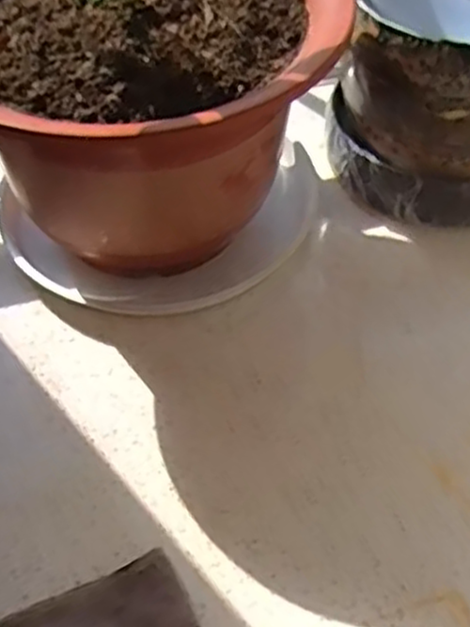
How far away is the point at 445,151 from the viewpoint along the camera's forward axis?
62.4 centimetres

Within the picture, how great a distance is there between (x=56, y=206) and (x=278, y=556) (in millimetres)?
299

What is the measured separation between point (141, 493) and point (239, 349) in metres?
0.136

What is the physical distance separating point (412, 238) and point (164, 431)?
28.8 cm

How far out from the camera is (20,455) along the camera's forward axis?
22.04 inches

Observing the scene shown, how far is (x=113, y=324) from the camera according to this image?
621mm

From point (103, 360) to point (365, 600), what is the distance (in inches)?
10.23

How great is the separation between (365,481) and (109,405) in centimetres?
19.7

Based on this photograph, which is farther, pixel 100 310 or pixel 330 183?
pixel 330 183

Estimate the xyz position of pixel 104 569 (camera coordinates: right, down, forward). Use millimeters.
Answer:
(-85, 166, 504)

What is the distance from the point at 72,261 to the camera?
64.6cm

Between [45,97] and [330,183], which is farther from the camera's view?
[330,183]

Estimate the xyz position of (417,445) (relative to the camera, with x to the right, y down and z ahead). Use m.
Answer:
(0.133, 0.095, 0.557)

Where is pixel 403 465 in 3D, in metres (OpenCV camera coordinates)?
(0.121, 0.108, 0.547)

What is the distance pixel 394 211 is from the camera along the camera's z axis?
67.5 cm

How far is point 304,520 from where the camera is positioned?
52.1cm

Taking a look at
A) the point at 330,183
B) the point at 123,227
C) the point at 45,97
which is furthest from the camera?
the point at 330,183

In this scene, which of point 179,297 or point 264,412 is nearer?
point 264,412

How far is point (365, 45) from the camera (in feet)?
1.980

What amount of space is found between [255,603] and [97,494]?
0.130 meters

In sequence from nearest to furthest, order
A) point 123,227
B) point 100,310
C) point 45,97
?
point 45,97, point 123,227, point 100,310

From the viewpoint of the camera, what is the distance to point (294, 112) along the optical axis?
72.3cm

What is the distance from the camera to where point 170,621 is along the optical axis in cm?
47.9
